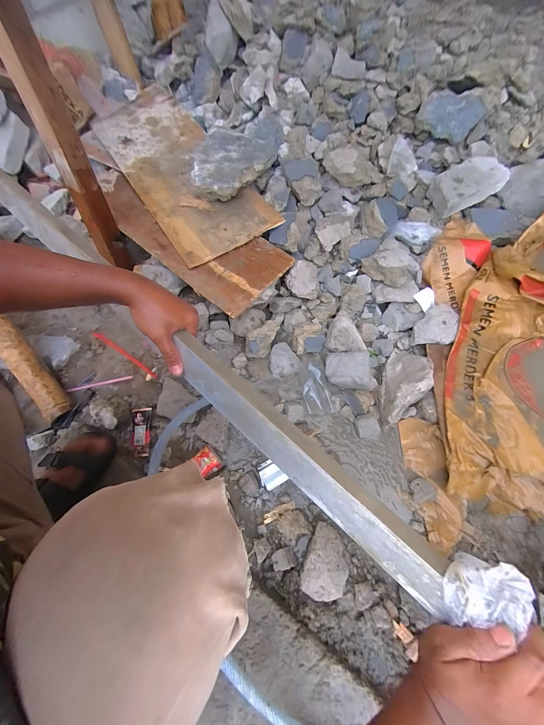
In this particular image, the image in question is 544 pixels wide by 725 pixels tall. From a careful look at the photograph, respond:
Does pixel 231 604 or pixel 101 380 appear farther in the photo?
pixel 101 380

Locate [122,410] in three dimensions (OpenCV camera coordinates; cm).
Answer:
(-36.0, 11.5, 65.5)

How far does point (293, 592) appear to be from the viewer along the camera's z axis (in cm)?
50.9

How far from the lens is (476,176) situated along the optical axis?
2.329 feet

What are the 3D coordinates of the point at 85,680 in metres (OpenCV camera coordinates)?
(-0.092, 0.158, 0.135)

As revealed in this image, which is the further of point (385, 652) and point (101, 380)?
point (101, 380)

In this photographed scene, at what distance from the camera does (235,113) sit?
94.9 centimetres

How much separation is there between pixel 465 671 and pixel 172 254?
0.873m

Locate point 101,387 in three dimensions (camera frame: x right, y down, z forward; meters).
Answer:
(-0.450, 0.065, 0.715)

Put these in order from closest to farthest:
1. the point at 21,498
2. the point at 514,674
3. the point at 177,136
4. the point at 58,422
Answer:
the point at 514,674 → the point at 21,498 → the point at 58,422 → the point at 177,136

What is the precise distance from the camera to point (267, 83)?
89.7 cm

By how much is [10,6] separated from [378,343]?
946 mm

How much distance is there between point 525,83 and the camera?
77.9 cm

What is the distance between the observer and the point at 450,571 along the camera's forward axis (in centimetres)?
26.0

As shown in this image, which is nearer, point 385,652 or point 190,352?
point 190,352

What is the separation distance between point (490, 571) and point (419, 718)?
15.0 centimetres

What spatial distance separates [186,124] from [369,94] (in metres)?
0.613

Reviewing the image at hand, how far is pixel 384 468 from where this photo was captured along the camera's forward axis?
1.947 feet

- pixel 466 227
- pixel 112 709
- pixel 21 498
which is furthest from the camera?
pixel 466 227

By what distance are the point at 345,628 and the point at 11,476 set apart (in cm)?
57.2

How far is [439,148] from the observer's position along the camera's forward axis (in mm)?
808

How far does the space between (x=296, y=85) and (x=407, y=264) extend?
0.719 meters

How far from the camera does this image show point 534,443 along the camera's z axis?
0.545 meters
